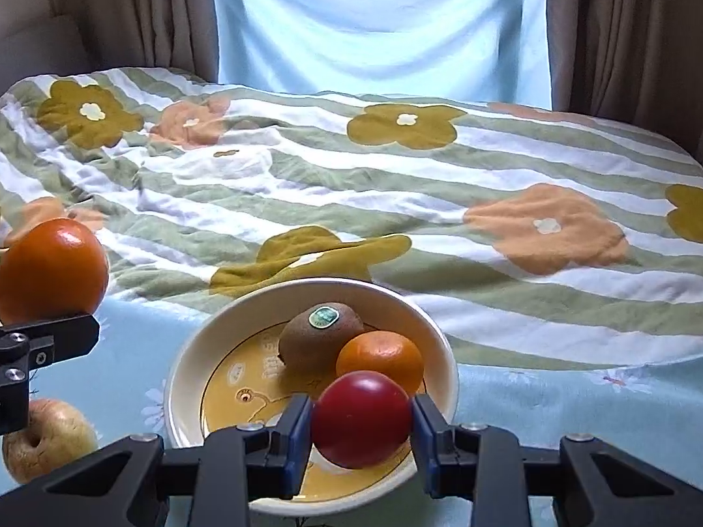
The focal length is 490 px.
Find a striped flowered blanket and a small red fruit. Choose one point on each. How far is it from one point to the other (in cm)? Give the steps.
Striped flowered blanket: pixel (553, 241), depth ≈ 75.0 cm
Small red fruit: pixel (360, 417), depth ≈ 12.7 cm
Gap in the image plane ≈ 34.0 cm
Depth gap = 75.0 − 12.7 = 62.3 cm
Distance = √(gap in the image plane² + depth gap²) = √(34.0² + 62.3²) = 71.0 cm
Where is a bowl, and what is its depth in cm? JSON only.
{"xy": [227, 376], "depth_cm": 35.7}
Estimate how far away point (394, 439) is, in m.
0.129
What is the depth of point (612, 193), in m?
0.861
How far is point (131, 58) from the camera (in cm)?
142.6
